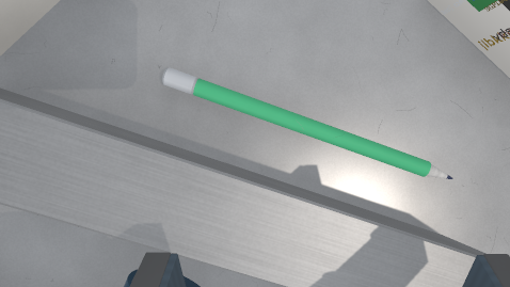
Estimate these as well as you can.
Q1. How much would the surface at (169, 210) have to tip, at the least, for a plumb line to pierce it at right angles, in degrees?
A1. Approx. 0 deg

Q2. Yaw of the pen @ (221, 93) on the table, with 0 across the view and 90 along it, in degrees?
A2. Approx. 19 deg

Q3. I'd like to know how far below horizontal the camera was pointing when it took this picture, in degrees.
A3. Approx. 88 deg

